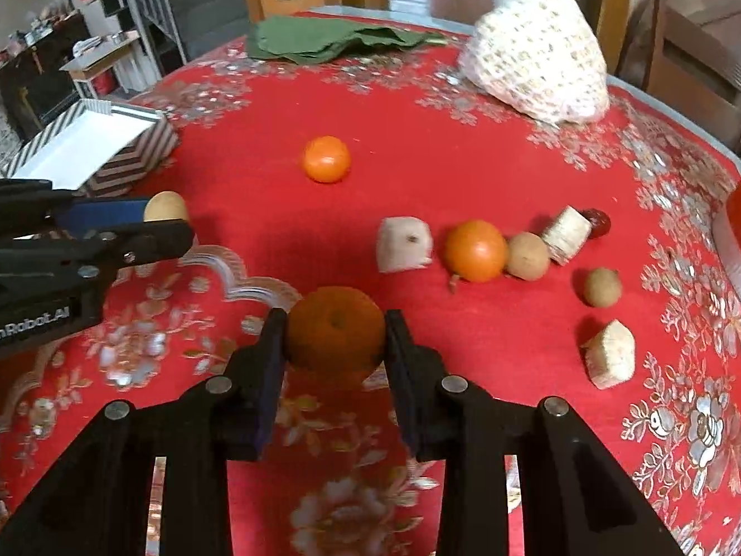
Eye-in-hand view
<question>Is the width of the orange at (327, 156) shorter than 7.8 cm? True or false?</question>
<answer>true</answer>
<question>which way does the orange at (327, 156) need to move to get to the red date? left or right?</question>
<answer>right</answer>
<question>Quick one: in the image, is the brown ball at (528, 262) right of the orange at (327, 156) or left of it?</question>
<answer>right</answer>
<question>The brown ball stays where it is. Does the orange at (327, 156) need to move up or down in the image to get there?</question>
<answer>down</answer>
